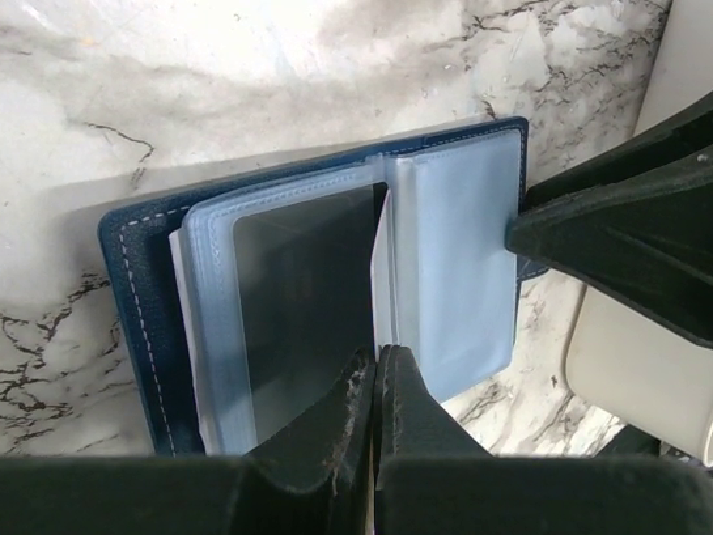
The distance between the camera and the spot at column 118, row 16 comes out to 12.3 centimetres.
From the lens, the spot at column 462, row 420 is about 24.9 centimetres away.
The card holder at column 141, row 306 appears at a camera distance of 12.9 centimetres.
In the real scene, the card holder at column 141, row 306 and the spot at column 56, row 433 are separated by 4.0 centimetres, point to point.
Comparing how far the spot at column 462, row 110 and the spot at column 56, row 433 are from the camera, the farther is the spot at column 462, row 110.
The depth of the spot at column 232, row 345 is 13.9 centimetres.
